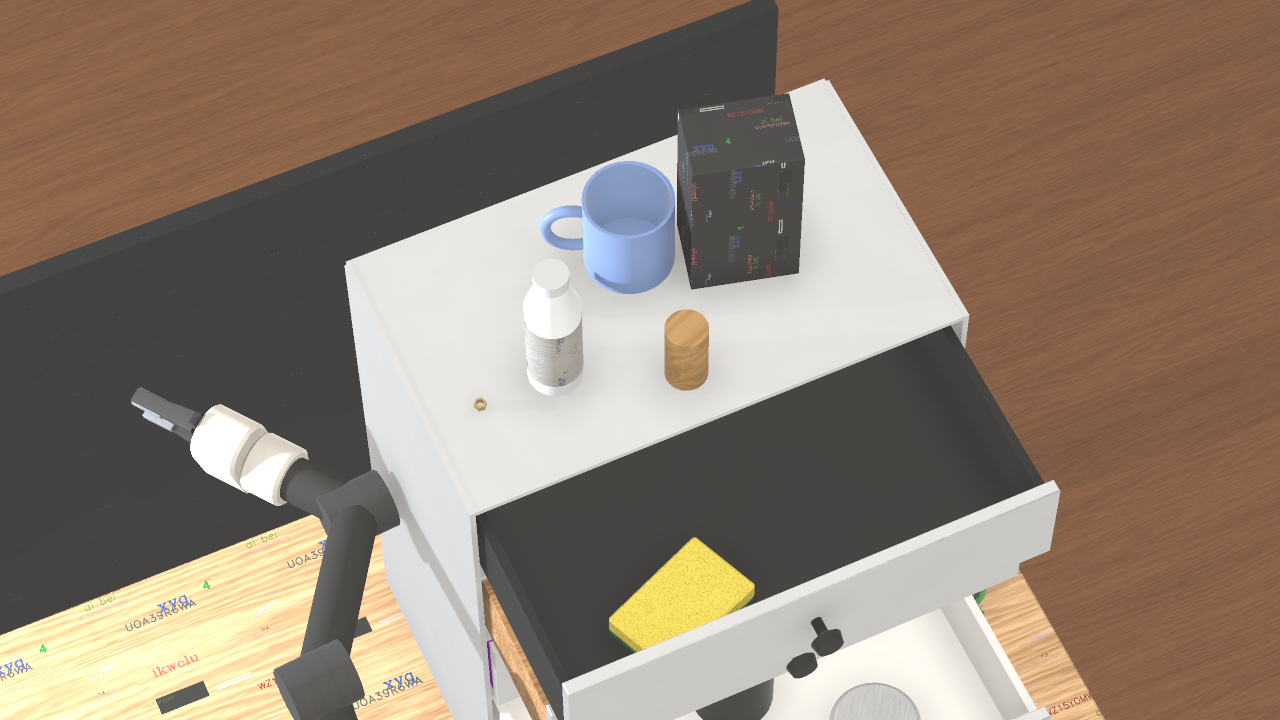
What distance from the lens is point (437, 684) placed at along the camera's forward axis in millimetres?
3700

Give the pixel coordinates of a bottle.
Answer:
(553, 330)

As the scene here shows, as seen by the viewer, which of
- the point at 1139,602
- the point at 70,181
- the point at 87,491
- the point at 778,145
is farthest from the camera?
the point at 70,181

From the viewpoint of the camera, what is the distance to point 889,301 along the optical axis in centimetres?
325.5

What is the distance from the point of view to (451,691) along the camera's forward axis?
3627 mm

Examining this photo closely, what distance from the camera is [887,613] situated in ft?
10.542

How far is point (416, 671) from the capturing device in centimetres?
371.2

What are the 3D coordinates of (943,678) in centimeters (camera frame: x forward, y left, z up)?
(356.9, -28.4, -29.8)

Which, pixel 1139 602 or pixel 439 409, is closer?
pixel 439 409

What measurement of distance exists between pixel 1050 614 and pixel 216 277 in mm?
1395

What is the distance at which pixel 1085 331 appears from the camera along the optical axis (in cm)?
500.9

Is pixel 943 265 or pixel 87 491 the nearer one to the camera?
pixel 87 491

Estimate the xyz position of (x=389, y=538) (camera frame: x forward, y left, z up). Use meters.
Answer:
(3.636, 0.239, -0.170)

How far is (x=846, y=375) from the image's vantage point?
10.977 feet

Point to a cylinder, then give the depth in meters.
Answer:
(686, 349), 3.153 meters

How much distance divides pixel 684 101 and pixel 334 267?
0.401m

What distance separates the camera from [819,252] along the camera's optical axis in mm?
3282

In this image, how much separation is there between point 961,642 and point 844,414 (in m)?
0.360

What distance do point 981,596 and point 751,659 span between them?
61.1 cm
